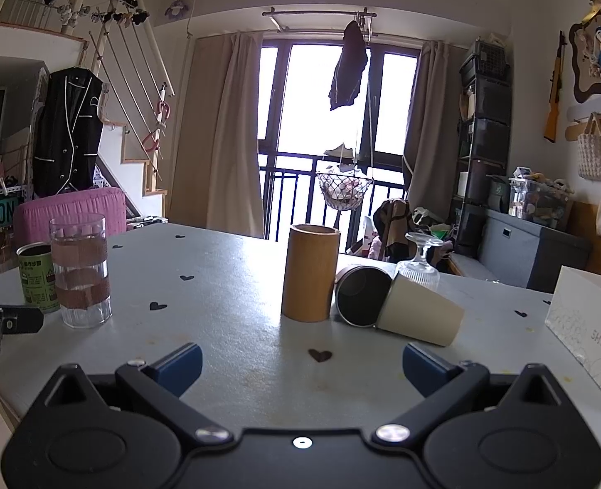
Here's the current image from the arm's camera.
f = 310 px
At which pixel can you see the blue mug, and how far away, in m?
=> Not visible.
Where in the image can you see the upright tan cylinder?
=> (309, 271)
